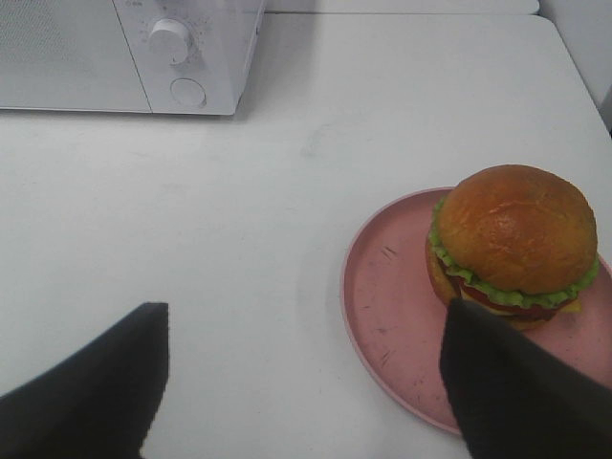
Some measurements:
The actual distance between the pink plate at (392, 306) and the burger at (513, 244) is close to 11.3 centimeters.
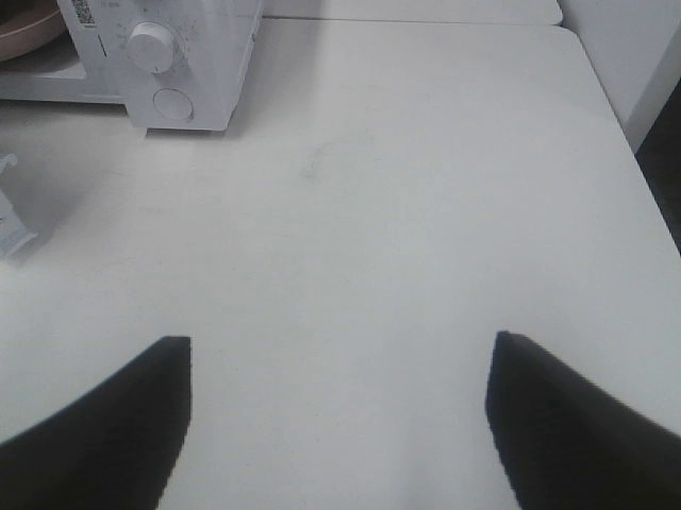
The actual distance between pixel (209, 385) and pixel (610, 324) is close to 29.6 centimeters.
